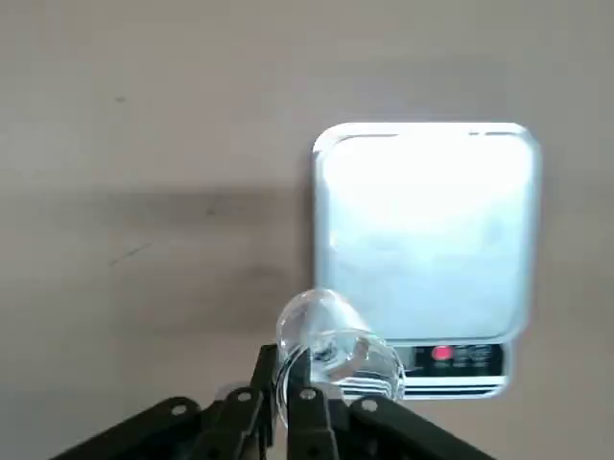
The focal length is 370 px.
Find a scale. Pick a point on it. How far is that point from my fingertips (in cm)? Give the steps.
Where the fingertips would meet: pixel (287, 361), depth ≈ 15.6 cm
Scale: pixel (427, 208), depth ≈ 24.3 cm
Ahead = object depth - fingertip depth = 24.3 - 15.6 = 8.7 cm
Right of the fingertips ≈ 8.7 cm
Down from the fingertips ≈ -7.0 cm
Distance = sqrt(ahead^2 + right^2 + down^2) = sqrt(8.7^2 + 8.7^2 + (-7.0)^2) = 14.2 cm
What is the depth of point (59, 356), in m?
0.29
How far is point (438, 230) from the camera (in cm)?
24.5
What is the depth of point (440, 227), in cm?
24.5
